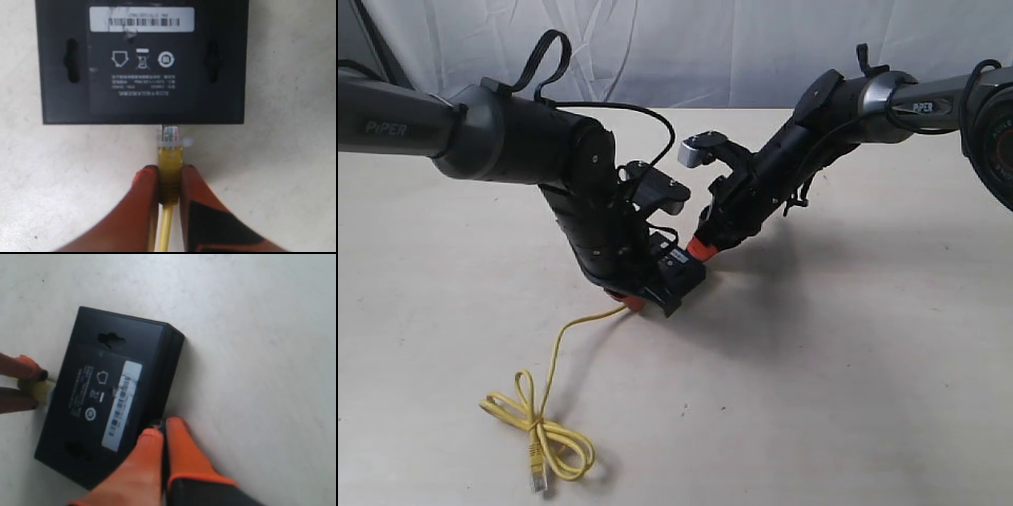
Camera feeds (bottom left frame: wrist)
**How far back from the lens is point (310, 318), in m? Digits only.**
0.106

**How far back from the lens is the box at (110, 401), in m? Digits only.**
0.112

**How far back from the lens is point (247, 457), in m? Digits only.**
0.111

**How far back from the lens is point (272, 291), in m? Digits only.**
0.113

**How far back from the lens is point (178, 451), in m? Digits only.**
0.087

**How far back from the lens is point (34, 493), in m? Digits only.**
0.160

